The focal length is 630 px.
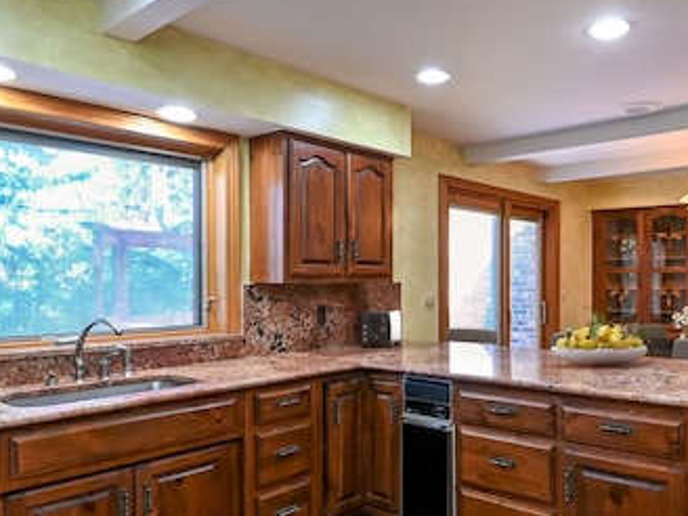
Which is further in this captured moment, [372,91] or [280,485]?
[372,91]

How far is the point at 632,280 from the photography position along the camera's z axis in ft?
20.0

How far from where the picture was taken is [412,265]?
444 cm

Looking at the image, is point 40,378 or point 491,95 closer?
point 40,378

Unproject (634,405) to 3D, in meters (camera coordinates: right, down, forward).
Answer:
(1.02, 0.52, 2.07)

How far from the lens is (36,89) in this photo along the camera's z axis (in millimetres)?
2807

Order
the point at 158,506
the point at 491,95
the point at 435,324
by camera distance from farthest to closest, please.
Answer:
the point at 435,324, the point at 491,95, the point at 158,506

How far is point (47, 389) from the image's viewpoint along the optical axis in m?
2.74

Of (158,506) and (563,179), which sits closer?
(158,506)

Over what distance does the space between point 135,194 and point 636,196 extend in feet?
15.7

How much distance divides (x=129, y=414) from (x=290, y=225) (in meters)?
1.33

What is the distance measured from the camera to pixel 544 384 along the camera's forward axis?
7.61 ft

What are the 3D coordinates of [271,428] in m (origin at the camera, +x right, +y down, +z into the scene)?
(-0.30, 0.75, 2.81)

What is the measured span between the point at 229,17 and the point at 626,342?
2.21 meters

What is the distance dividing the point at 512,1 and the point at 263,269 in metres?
1.83

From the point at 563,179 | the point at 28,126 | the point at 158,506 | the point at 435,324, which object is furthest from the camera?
the point at 563,179

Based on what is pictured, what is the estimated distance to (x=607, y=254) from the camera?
6.29 metres

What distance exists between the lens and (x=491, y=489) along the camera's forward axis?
2523mm

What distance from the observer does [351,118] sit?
3647mm

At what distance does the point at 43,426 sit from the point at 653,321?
551 centimetres

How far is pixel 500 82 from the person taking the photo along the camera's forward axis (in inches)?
134

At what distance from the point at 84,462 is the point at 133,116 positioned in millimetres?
1606

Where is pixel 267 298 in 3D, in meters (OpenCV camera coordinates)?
(-0.41, 0.24, 3.65)
